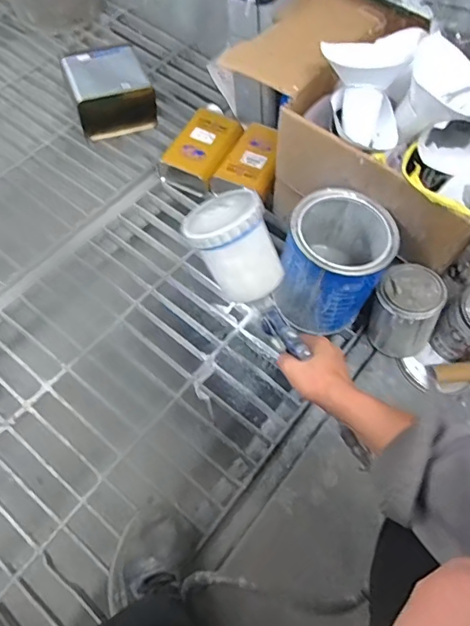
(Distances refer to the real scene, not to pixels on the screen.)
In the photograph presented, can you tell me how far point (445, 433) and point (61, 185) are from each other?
2.899 ft

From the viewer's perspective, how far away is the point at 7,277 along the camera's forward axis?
0.901 metres

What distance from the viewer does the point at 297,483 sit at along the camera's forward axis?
75.3 cm

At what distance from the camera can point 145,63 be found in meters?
1.227

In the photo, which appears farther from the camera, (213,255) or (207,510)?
(207,510)

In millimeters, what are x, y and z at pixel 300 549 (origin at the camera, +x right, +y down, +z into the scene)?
(99, 357, 709)

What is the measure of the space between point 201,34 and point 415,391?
1061 mm

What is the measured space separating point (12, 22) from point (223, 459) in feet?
4.284

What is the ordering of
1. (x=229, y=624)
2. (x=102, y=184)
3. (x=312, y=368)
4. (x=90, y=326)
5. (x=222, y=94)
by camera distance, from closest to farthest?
(x=312, y=368) < (x=229, y=624) < (x=90, y=326) < (x=102, y=184) < (x=222, y=94)

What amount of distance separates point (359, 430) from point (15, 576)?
0.529m

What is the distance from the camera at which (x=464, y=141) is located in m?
0.741

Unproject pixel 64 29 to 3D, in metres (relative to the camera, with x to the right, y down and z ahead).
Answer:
(-0.457, -0.763, 1.267)

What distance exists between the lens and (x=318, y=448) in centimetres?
77.7

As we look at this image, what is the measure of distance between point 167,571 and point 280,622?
0.183 meters

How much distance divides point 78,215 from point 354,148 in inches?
22.14

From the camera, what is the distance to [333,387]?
0.558 metres

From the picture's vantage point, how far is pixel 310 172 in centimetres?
81.9

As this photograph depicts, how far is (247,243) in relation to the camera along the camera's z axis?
22.84 inches

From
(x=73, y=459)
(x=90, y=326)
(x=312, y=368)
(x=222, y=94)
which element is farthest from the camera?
(x=222, y=94)

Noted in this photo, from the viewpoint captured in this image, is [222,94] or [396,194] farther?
[222,94]

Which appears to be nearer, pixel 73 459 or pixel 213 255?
pixel 213 255

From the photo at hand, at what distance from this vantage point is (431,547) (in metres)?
0.423

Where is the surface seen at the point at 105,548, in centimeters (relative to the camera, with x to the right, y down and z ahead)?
(-19.0, 34.6, 69.4)
